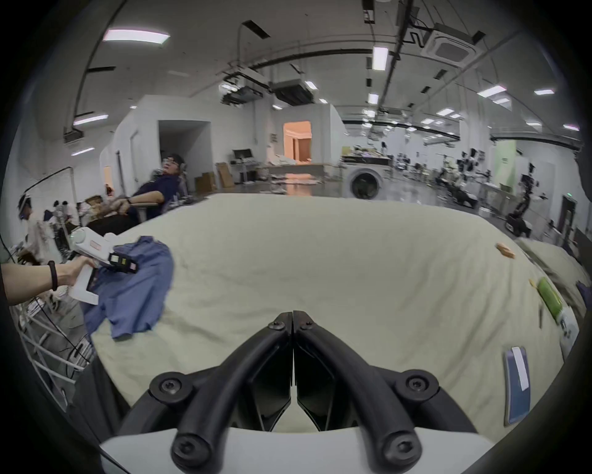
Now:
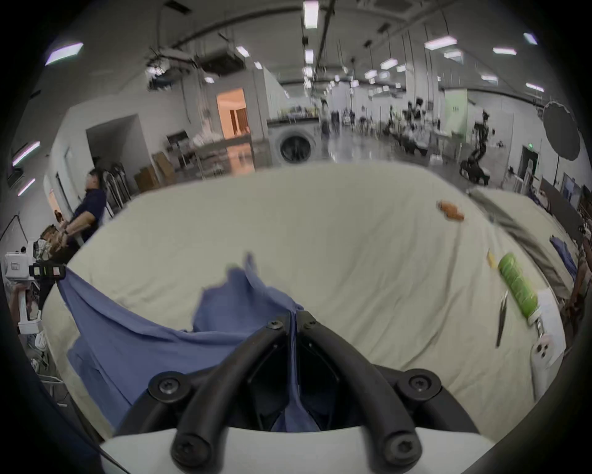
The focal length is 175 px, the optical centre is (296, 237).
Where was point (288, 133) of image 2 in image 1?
[361, 170]
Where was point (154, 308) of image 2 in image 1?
[302, 291]
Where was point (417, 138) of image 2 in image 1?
[468, 189]
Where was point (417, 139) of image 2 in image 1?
[468, 190]
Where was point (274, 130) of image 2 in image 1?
[349, 165]
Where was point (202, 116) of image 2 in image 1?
[268, 139]
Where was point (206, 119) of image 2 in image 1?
[272, 143]
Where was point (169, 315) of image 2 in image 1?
[328, 298]
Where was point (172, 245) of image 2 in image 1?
[299, 241]
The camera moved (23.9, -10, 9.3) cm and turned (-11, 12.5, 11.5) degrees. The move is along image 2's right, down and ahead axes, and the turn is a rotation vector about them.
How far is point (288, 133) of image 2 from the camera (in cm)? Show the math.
Same point in image 1: (361, 170)
Lens distortion: too large to triangulate
Depth by eye ≈ 171.8 cm
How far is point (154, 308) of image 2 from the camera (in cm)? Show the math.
Same point in image 1: (302, 291)
Lens distortion: too large to triangulate
Depth by eye ≈ 25.9 cm
